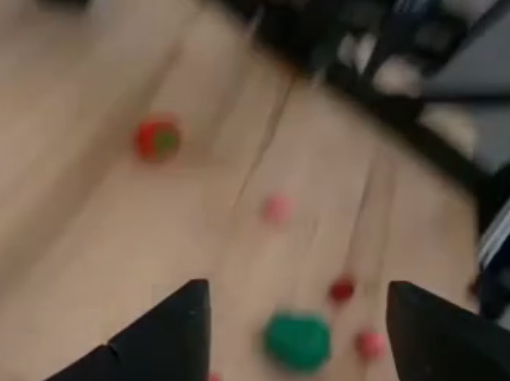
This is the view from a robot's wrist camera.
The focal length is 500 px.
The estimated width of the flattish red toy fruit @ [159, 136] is 4.1 cm.
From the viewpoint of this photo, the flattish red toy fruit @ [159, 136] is 45.5 cm away.
